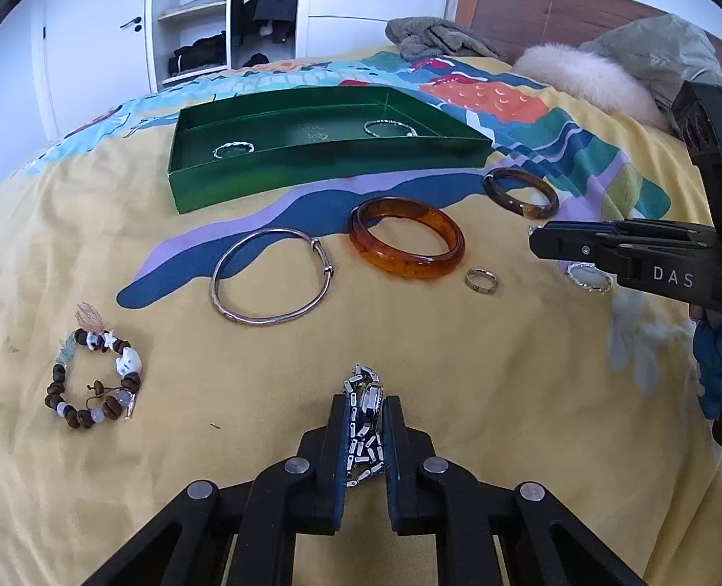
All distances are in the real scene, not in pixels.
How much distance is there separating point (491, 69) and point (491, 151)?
470 mm

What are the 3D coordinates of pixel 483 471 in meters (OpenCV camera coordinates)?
(0.050, 0.071, 0.106)

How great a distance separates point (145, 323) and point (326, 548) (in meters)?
0.14

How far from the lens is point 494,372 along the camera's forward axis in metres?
0.14

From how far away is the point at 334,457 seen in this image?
0.08 metres

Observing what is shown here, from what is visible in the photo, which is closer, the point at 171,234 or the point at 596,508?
the point at 596,508

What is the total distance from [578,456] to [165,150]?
443mm

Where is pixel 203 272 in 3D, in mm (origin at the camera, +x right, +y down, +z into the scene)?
(-92, -14, 167)

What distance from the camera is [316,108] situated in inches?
14.95

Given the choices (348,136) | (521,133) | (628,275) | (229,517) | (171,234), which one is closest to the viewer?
(229,517)

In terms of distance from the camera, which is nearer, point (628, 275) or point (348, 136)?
point (628, 275)

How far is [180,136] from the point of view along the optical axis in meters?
0.28

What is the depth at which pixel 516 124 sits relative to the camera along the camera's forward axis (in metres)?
0.37

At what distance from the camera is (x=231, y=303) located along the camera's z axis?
15.6cm

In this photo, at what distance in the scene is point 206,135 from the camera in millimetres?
305

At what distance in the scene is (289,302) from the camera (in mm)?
159

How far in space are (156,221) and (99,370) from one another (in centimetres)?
11.9

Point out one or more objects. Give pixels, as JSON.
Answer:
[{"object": "silver link bracelet", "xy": [365, 423]}, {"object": "fur cushion", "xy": [584, 83]}, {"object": "beaded bracelet", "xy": [95, 382]}]
